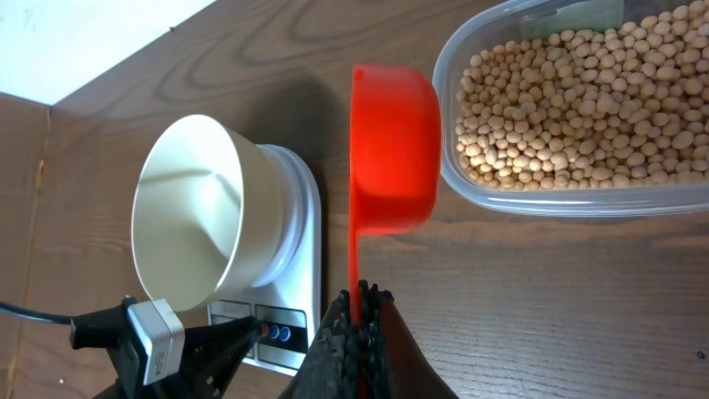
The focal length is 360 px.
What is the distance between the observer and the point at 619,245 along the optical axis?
21.6 cm

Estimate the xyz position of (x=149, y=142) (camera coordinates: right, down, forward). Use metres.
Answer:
(-0.320, -0.087, 0.565)

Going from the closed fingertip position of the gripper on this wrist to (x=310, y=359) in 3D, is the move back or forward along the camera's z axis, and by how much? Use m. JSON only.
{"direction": "back", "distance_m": 0.026}

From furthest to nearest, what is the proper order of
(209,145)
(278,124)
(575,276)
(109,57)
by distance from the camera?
(109,57), (278,124), (209,145), (575,276)

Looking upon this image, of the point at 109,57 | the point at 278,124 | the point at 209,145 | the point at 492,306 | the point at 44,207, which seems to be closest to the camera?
the point at 492,306

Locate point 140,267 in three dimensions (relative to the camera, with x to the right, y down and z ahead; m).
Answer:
(-0.197, 0.065, 0.334)

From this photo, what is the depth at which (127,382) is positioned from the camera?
243 mm

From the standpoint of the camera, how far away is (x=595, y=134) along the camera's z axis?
0.186 metres

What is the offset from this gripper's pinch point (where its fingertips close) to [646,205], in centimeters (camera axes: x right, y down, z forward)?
(13.1, -3.1, 6.3)

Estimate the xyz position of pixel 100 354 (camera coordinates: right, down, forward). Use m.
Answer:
(-0.405, 0.252, 0.574)

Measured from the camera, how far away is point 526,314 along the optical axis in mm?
239

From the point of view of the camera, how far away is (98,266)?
61.3cm

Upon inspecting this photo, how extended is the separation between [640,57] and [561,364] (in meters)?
0.184

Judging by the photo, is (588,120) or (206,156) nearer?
(588,120)

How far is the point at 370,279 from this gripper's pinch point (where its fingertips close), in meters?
0.218

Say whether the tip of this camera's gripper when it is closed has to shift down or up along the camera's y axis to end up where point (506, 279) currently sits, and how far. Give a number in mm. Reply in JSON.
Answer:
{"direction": "down", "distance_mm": 22}

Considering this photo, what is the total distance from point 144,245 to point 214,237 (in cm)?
6.4

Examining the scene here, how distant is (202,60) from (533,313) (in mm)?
504

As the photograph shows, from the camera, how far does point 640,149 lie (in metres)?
0.177

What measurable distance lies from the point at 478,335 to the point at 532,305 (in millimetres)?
43

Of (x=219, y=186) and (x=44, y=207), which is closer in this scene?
(x=219, y=186)

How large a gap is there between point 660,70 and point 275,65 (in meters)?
0.350

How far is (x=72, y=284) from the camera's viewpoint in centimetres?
66.4

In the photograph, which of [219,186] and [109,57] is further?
[109,57]

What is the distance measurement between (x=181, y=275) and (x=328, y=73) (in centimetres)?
24.6

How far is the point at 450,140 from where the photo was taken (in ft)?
0.707

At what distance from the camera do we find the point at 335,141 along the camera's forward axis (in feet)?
1.150
